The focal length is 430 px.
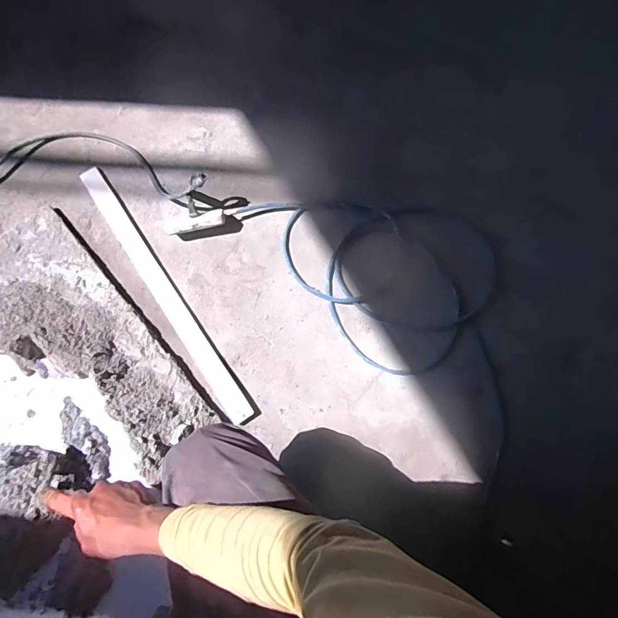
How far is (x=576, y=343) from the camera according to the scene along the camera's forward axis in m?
0.835

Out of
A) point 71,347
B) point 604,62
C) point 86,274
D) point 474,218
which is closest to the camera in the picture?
point 71,347

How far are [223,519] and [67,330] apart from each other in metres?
0.469

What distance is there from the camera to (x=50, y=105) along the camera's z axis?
882mm

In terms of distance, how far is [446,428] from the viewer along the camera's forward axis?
76.6cm

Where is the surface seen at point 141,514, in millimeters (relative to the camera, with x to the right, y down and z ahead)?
(-191, 234, 475)

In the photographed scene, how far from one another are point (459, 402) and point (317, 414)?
0.829 ft

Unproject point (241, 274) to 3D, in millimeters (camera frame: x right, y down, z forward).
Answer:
(-130, -66, 809)

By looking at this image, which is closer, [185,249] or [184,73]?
[185,249]

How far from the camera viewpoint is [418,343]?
79.5cm

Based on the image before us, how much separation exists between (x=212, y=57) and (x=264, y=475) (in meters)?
1.294

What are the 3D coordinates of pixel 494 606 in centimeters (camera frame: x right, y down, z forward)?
(33.1, 53.3, 78.1)

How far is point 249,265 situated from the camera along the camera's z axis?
814 millimetres

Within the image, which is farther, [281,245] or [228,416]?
[281,245]

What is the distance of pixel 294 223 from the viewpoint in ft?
2.747

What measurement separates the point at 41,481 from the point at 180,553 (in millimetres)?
347

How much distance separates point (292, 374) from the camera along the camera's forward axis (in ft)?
2.537

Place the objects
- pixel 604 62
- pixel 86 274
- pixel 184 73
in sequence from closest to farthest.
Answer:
1. pixel 86 274
2. pixel 604 62
3. pixel 184 73

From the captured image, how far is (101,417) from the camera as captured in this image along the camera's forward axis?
2.228 ft

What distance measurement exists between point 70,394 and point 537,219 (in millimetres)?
929

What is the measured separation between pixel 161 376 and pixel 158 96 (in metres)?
0.943

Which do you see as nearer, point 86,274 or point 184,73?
point 86,274

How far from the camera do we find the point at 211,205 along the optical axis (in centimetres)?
81.5
